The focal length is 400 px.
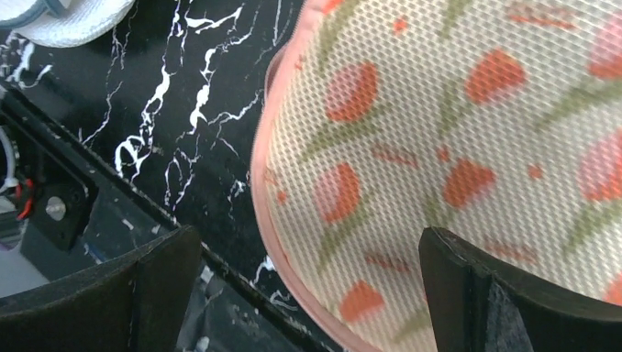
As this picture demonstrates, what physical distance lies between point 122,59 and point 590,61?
282 millimetres

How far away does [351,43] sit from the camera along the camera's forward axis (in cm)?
17.0

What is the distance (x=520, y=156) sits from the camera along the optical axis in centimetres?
15.2

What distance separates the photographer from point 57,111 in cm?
32.4

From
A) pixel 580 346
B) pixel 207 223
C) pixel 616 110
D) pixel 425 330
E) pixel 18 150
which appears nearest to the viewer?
pixel 580 346

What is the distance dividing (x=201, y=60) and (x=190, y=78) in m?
0.015

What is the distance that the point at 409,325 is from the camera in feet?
0.603

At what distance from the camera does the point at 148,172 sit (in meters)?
0.294

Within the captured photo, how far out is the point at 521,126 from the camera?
14.8 centimetres

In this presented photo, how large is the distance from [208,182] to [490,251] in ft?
0.600

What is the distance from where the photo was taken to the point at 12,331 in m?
0.060

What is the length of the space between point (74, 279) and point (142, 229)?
0.223m

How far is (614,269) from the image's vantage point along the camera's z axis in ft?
0.480

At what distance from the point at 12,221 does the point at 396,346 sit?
365 millimetres

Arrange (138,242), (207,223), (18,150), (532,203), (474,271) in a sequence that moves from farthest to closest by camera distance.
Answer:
(18,150)
(138,242)
(207,223)
(532,203)
(474,271)

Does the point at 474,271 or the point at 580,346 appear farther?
the point at 474,271

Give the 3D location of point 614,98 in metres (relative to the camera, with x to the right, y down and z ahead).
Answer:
(0.106, -0.027, 0.134)

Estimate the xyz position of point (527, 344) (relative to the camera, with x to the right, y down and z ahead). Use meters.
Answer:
(0.040, 0.031, 0.070)

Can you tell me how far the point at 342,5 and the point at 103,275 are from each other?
13.6 centimetres

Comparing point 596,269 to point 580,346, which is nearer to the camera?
point 580,346

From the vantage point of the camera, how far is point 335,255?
0.630 feet

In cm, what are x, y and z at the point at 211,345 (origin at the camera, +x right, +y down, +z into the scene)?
(-7.3, 12.5, 29.3)
